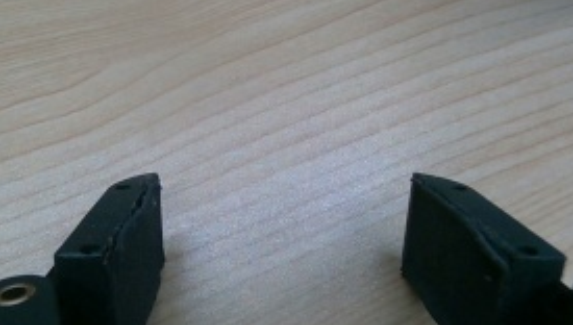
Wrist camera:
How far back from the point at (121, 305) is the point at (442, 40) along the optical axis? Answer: approximately 3.4 in
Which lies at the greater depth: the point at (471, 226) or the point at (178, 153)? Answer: the point at (178, 153)
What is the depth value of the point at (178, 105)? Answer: approximately 5.2 in
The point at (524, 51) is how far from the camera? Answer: approximately 6.0 in
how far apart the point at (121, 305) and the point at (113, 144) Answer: approximately 2.5 in
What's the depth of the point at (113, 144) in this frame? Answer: approximately 4.8 in
